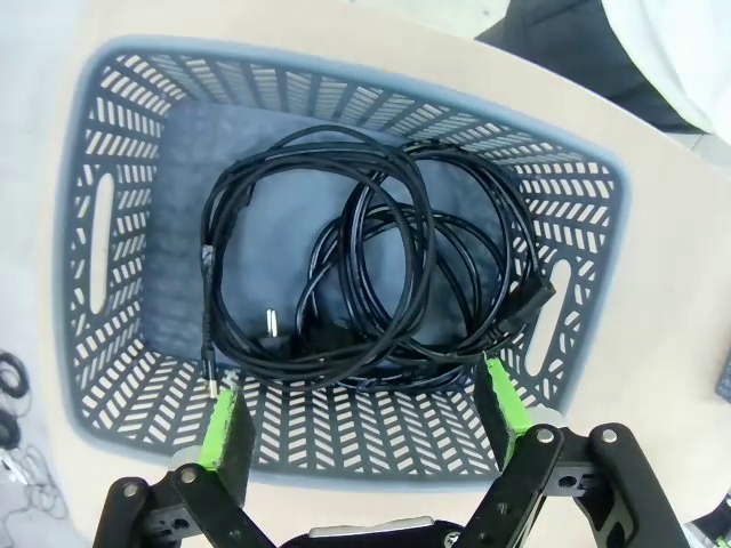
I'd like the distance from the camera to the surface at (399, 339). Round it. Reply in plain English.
Maybe 11 in.
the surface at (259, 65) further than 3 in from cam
Yes
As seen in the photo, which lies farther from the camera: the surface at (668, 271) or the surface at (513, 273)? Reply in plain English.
Looks like the surface at (668, 271).
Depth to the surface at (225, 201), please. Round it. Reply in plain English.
Roughly 11 in.
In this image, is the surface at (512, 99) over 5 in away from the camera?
Yes
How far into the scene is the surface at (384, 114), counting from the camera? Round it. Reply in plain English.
Maybe 9 in.
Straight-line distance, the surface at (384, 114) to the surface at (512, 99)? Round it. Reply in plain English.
Estimated: 6 in.
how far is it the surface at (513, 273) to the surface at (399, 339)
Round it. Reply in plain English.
~4 in
